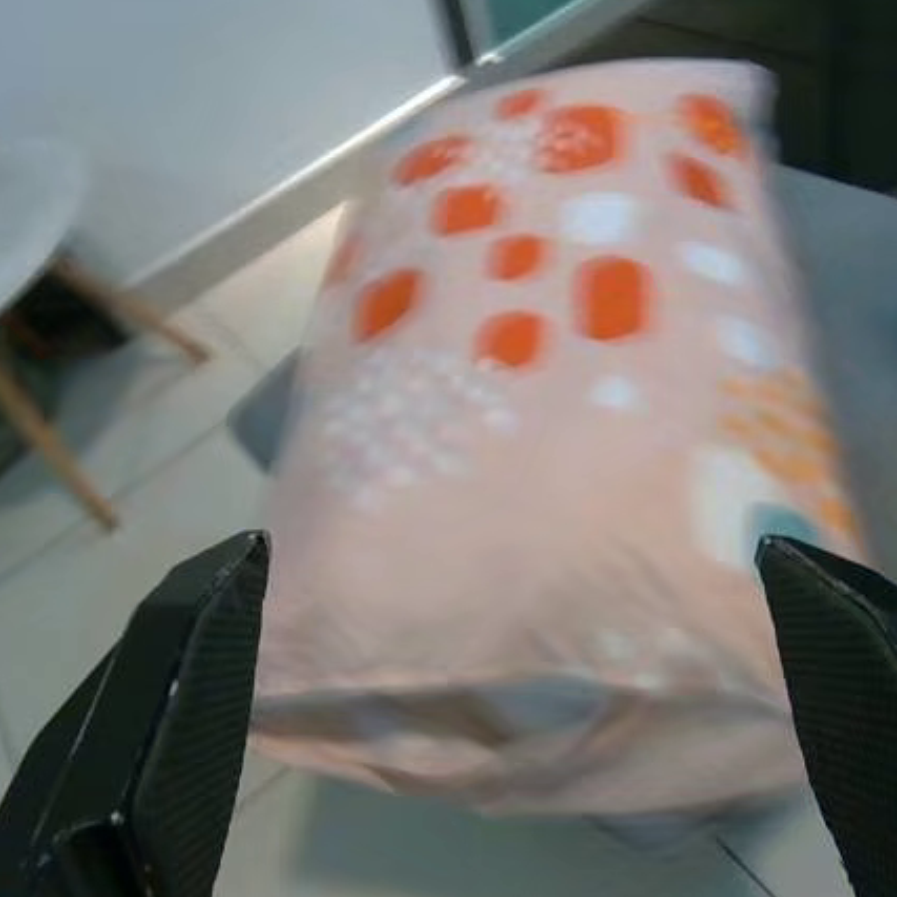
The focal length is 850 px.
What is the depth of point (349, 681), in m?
0.470
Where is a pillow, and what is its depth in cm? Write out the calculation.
Location: (553, 374)
Opposite edges: (290, 413), (839, 454)
Size in pixels = √((839 - 290)² + (454 - 413)²) = 551 px
Real size ≈ 35.9 cm
Distance = focal length · real size / size in pixels = 850 · 35.9 / 551 = 55.4 cm
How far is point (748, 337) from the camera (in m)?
0.534
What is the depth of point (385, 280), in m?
0.622
